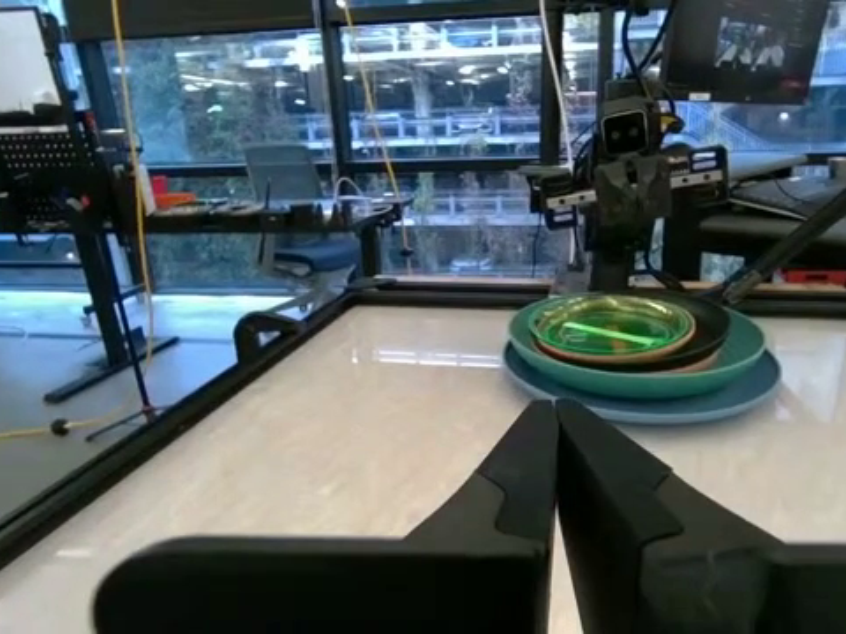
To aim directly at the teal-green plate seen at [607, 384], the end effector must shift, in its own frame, down.
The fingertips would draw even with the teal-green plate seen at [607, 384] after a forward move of 0.33 m.
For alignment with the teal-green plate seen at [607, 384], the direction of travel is right.
